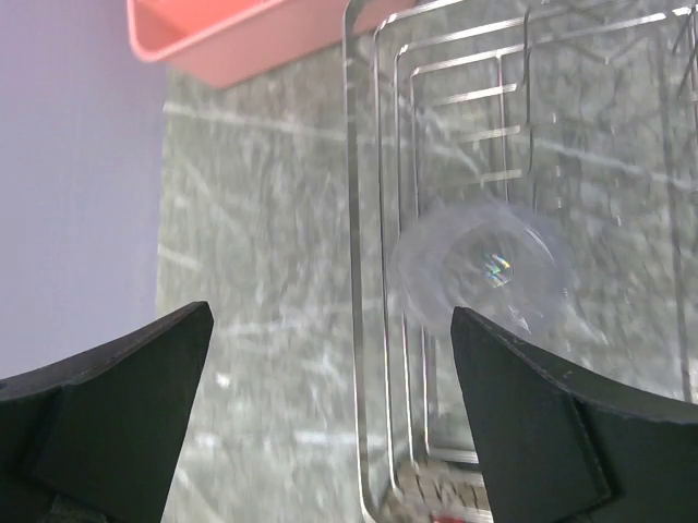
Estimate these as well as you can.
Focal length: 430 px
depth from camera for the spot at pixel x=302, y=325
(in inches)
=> 15 inches
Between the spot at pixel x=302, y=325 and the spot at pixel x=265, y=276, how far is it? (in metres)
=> 0.06 metres
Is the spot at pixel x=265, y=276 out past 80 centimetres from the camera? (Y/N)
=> N
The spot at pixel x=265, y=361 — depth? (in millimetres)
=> 384 millimetres
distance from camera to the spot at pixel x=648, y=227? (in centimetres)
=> 28 centimetres
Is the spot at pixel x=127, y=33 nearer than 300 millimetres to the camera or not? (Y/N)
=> N
